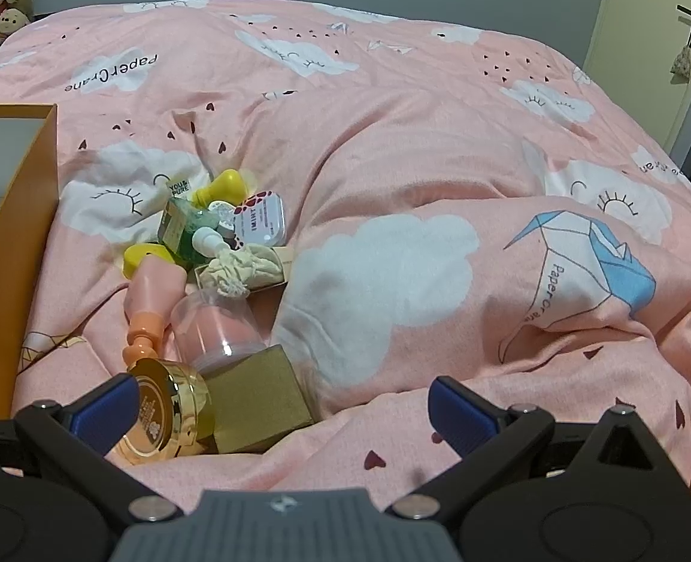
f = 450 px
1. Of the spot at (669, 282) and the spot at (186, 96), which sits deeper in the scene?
the spot at (186, 96)
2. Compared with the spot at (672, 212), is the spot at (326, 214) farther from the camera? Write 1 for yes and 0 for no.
0
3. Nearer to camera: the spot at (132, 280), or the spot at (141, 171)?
the spot at (132, 280)
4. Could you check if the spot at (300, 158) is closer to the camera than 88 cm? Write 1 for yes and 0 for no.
1
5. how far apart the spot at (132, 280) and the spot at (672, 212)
58.4 cm
